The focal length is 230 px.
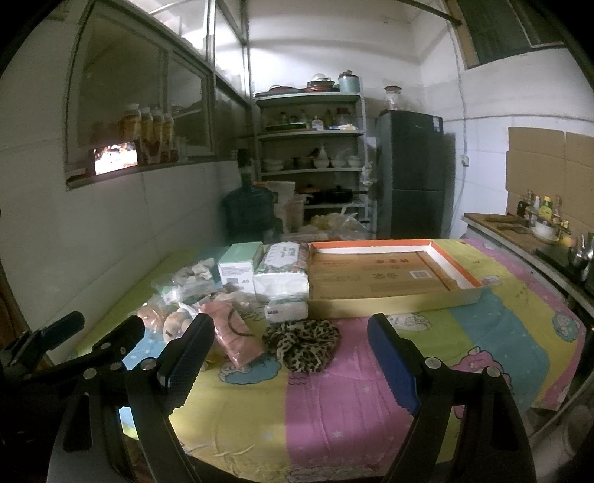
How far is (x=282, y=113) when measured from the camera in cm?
203.4

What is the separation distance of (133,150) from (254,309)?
0.498m

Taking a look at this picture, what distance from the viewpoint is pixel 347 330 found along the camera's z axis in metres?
0.291

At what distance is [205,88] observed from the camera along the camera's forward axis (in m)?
1.025

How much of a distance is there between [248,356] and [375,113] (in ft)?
8.395

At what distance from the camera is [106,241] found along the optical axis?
374mm

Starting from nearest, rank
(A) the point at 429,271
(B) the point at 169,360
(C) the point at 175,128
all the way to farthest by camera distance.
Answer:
(B) the point at 169,360
(A) the point at 429,271
(C) the point at 175,128

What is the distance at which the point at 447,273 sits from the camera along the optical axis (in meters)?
0.389

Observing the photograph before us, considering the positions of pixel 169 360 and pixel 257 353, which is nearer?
pixel 169 360

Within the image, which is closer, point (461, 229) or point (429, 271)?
point (429, 271)

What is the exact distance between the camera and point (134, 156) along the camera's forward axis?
17.25 inches

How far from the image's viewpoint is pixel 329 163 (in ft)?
6.475

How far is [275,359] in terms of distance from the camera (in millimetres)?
258

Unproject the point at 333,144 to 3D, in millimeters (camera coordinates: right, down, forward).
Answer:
(406, -1098, 2085)

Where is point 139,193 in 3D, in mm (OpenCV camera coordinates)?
(-405, -159, 491)

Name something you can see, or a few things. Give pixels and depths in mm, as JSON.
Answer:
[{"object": "leopard-print scrunchie", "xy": [303, 343], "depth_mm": 260}, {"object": "shallow cardboard tray", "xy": [393, 301], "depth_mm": 297}]

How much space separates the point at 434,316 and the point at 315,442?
0.245m

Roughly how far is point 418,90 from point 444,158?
2.958ft
